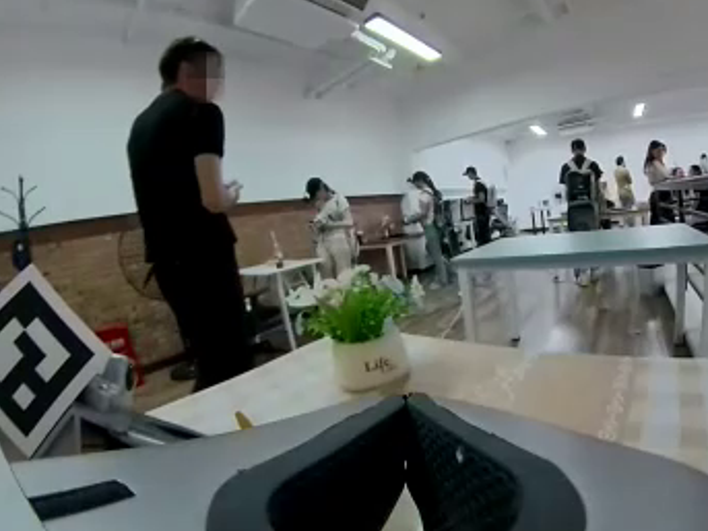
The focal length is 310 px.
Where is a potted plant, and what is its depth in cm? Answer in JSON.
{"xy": [358, 308], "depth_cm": 36.3}
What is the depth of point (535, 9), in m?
2.47
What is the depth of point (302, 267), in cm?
226.0
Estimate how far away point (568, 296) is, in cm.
227.8
